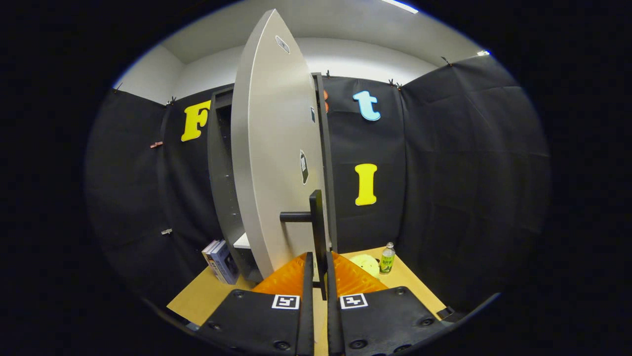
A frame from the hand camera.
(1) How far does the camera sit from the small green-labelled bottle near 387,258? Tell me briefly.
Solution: Roughly 26.0 in from the viewpoint.
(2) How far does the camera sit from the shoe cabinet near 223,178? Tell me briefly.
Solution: Roughly 20.3 in from the viewpoint.
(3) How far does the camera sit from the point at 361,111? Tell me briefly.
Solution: Roughly 40.1 in from the viewpoint.
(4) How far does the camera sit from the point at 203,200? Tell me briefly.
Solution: Roughly 35.1 in from the viewpoint.
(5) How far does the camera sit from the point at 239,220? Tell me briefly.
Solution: Roughly 23.4 in from the viewpoint.
